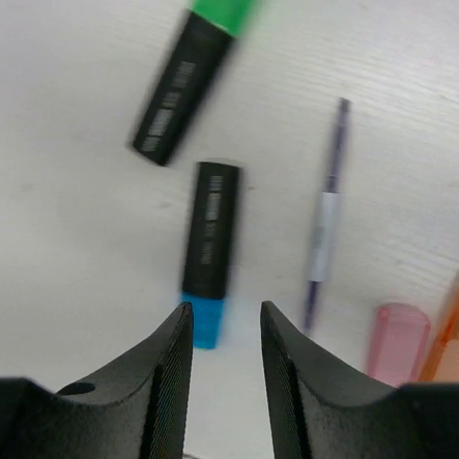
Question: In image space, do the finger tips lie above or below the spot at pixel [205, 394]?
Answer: above

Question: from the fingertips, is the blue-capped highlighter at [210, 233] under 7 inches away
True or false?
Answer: true

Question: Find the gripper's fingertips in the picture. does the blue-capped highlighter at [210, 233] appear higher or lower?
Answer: higher

